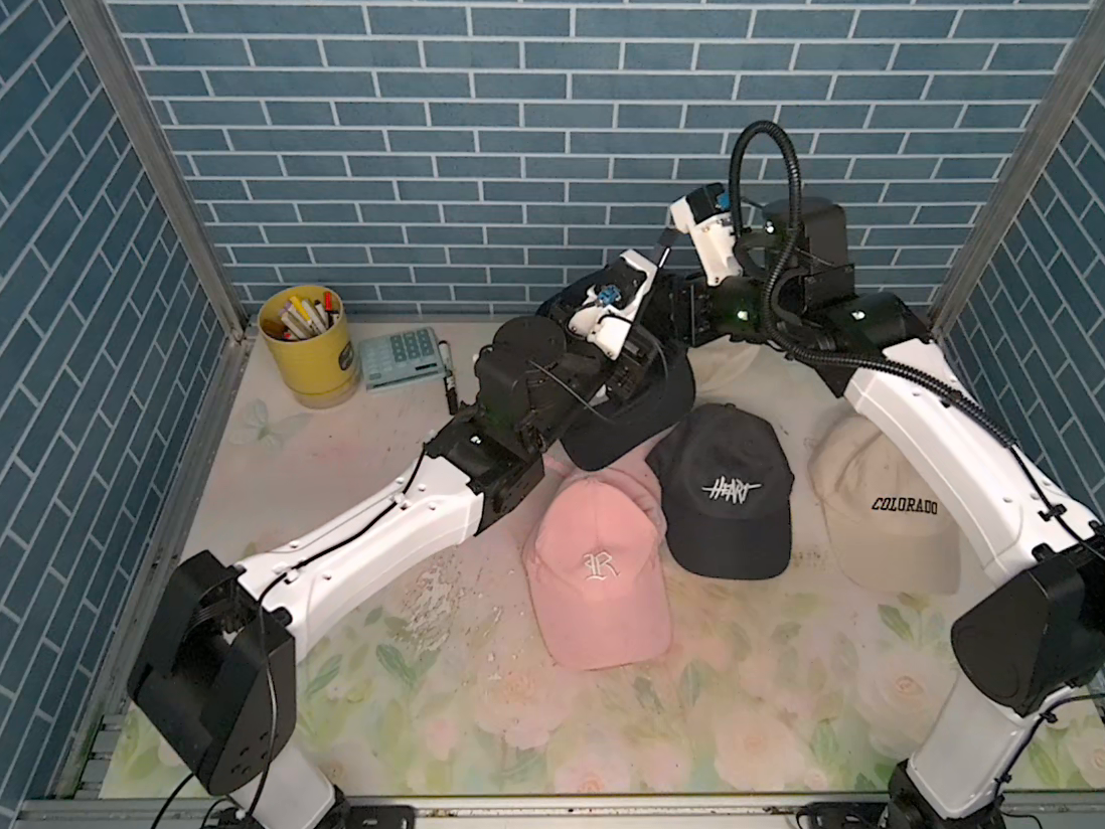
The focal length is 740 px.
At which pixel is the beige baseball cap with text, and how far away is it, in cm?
(877, 517), 95.4 cm
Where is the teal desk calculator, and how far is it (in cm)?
(389, 360), 114.9 cm
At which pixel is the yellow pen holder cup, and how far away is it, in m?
(310, 344), 1.010 m
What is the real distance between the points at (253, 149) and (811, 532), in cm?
92.4
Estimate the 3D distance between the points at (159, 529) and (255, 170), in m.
0.523
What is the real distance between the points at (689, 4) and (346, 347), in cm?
63.4
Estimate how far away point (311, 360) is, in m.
1.044
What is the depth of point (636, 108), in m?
0.980
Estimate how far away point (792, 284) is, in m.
0.629
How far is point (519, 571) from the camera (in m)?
0.946
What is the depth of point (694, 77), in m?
0.948
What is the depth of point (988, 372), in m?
1.156
